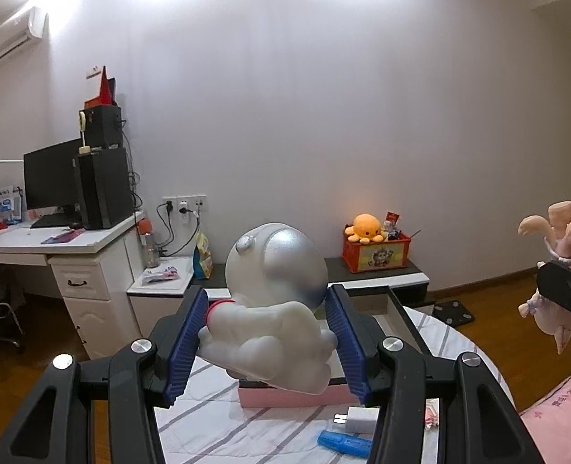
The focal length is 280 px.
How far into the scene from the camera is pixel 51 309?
5.060ft

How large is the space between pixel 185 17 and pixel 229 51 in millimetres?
349

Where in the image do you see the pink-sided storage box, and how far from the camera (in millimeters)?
(293, 397), 332 millimeters

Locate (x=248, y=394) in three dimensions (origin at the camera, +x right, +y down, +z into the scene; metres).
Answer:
(-0.045, 0.220, 0.329)

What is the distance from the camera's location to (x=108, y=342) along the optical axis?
3.505ft

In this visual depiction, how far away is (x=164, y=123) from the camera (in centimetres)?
128.6

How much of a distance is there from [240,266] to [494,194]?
2.106m

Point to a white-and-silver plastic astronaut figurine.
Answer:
(271, 306)

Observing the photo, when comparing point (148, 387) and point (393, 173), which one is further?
point (393, 173)

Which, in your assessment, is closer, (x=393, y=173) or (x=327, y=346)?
(x=327, y=346)

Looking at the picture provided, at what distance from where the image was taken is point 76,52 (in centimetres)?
108.0

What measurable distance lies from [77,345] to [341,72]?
7.244ft

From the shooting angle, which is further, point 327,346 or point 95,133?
point 95,133

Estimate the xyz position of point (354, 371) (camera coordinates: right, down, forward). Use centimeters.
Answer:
(2.2, 4.3, 7.6)

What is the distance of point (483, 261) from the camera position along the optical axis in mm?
1707

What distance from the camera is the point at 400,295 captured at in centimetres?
126.8

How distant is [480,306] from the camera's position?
156.6cm

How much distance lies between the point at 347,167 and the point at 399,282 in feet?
2.126

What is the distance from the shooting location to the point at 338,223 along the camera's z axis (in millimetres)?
1523
